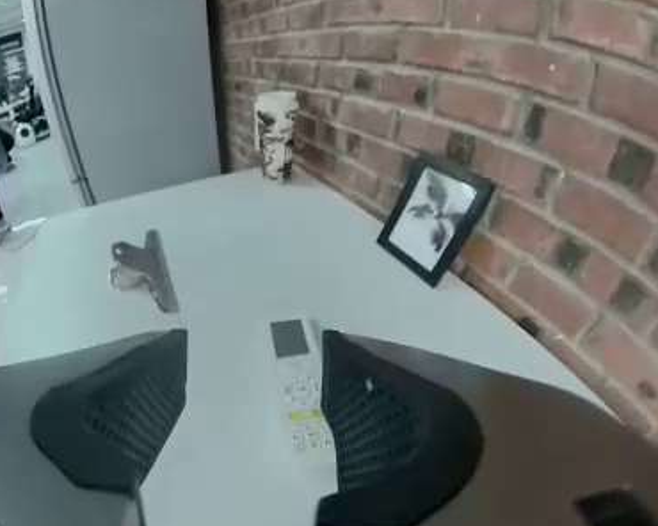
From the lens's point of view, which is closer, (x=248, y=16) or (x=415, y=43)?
(x=415, y=43)

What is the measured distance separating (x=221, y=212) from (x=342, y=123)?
275mm

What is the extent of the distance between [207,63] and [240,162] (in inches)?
14.58

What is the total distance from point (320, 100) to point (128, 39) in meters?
0.588

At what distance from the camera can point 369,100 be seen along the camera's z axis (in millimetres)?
392

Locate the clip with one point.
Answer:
(143,270)

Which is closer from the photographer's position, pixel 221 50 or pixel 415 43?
pixel 415 43

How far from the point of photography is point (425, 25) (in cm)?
26.7

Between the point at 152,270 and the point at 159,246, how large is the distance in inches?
2.48

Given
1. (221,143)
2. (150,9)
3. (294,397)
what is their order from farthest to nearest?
1. (221,143)
2. (150,9)
3. (294,397)

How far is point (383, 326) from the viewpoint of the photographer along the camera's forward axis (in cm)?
32.2

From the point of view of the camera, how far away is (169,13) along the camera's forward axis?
1.489 feet

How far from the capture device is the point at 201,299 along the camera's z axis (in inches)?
12.00

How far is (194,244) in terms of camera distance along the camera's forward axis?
372mm

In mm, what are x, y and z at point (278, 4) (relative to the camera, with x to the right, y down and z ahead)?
(-72, -550, 411)

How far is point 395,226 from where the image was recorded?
402 mm

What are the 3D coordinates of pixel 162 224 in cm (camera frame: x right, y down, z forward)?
(-27.8, -5.7, 39.5)

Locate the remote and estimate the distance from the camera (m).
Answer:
(299,391), 0.232 m

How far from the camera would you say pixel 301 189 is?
20.97 inches
